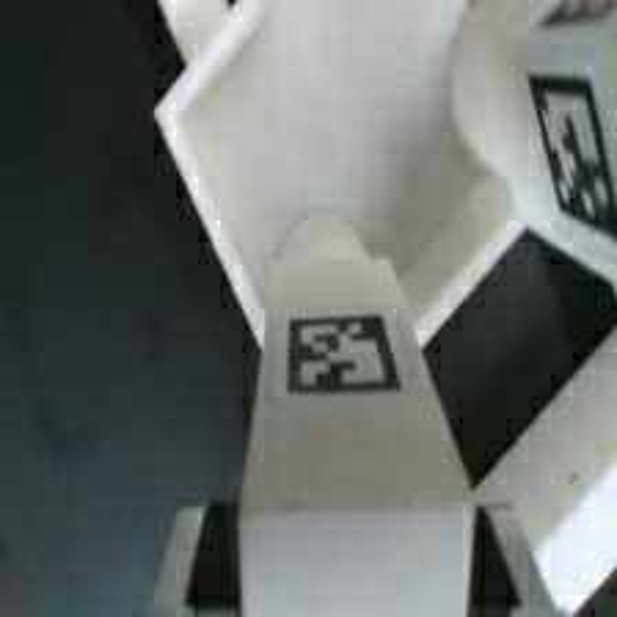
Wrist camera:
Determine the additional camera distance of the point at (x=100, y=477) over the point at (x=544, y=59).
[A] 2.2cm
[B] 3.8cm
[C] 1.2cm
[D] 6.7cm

D

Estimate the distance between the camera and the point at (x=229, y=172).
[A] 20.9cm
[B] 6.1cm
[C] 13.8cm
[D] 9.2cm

C

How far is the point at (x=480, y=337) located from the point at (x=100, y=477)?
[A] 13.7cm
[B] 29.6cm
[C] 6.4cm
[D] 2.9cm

A

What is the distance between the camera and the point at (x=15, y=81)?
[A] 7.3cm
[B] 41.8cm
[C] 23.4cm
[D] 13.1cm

D

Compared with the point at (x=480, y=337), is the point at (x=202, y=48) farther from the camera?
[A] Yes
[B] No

B

